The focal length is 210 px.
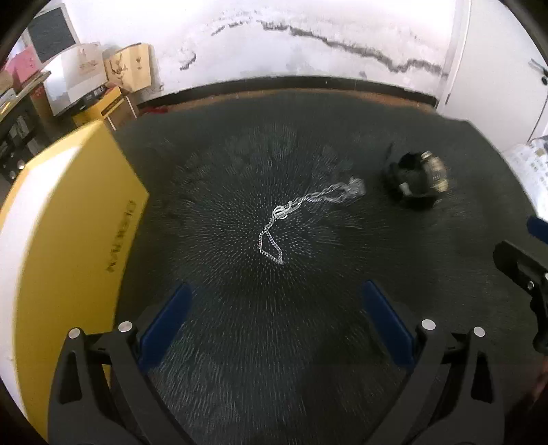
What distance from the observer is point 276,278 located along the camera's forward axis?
160mm

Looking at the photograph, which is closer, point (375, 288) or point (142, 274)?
point (375, 288)

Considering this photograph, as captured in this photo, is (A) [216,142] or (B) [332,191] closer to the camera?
(B) [332,191]

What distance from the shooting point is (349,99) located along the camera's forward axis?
315 millimetres

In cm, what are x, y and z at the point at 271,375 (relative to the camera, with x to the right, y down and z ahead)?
(-0.2, 10.9, 12.0)

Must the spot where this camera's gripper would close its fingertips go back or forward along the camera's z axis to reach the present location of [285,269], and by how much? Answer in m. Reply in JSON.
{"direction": "forward", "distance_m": 0.033}

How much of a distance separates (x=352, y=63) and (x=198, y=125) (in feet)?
4.685

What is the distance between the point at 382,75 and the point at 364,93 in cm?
22.5

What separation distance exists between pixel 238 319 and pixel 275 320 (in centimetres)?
2.7

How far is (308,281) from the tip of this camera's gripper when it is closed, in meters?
0.040

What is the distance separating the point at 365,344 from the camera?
5.01 inches

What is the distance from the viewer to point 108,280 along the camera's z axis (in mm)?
137

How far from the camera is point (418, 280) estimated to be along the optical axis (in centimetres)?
14.9

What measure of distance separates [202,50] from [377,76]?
49.58 inches

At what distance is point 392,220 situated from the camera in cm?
18.2

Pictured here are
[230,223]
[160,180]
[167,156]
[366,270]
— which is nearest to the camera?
[366,270]

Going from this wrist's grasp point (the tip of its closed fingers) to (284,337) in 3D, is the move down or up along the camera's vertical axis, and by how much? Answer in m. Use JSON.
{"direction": "down", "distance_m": 0.048}

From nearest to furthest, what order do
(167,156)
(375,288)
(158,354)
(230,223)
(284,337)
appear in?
(158,354) < (375,288) < (284,337) < (230,223) < (167,156)

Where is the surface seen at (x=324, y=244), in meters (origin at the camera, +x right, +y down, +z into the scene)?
(0.042, 0.019, 0.173)

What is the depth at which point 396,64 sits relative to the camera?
1033mm

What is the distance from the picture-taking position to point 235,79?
120.5 centimetres

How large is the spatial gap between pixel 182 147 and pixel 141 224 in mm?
123

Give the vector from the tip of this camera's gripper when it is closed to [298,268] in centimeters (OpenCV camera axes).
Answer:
(1.9, 0.3, 3.3)

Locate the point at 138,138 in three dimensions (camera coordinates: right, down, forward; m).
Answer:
(-0.235, -0.144, 0.286)

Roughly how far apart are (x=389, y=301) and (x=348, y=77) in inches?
63.84

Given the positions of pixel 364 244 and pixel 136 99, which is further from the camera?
pixel 136 99

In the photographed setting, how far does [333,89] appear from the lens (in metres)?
1.277
